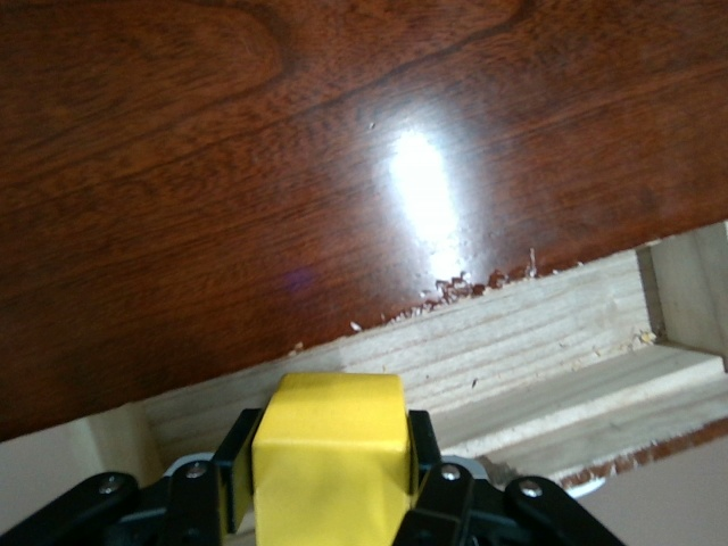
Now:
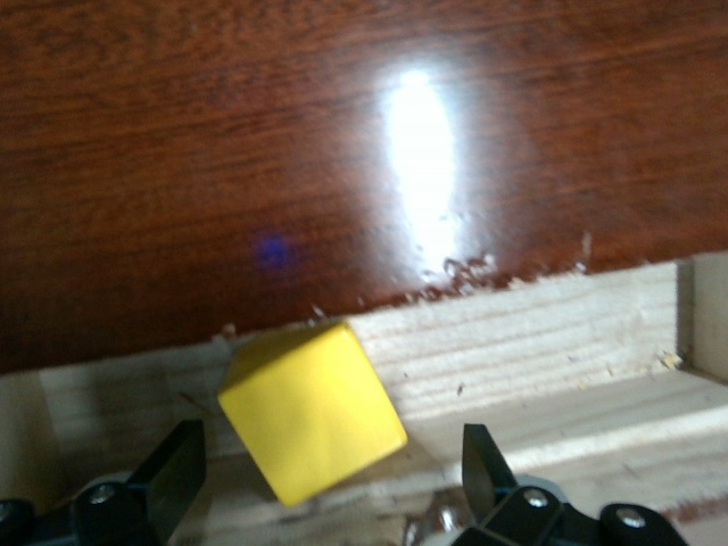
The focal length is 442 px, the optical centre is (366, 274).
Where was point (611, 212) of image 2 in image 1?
[547, 232]
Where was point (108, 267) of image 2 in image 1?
[218, 316]
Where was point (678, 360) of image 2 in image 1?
[653, 336]
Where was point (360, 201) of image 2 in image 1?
[373, 251]
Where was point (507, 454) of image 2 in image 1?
[516, 427]
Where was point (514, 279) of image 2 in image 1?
[486, 288]
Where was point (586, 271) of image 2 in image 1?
[536, 275]
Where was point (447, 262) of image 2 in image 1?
[438, 282]
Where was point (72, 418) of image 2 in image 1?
[170, 442]
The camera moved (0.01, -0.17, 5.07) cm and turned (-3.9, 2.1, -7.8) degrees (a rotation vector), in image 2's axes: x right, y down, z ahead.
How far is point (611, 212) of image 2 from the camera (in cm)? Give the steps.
Match in image 1: (547, 232)
Lens distortion: small
With the camera's turn undone = (547, 232) rotated by (3.9, -2.1, 7.8) degrees = (536, 226)
Parallax in x = 536 - 611 = -75 px
Pixels from centre = 536 - 366 = 170 px
Depth = (focal length * move right - pixels from centre * move ahead) / parallax = (442 * 0.01 - 170 * 5.07) / (-75) = (4.42 - 861.9) / (-75) = -857.48 / (-75) = 11.4 cm
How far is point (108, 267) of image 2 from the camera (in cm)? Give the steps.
Match in image 1: (218, 316)
Lens distortion: small
With the camera's turn undone = (218, 316) rotated by (3.9, -2.1, 7.8) degrees = (198, 264)
Parallax in x = 198 - 108 = 90 px
Pixels from centre = 198 - 366 = -168 px
Depth = (focal length * move right - pixels from centre * move ahead) / parallax = (442 * 0.01 - (-168) * 5.07) / 90 = (4.42 - (-851.76)) / 90 = 856.18 / 90 = 9.5 cm
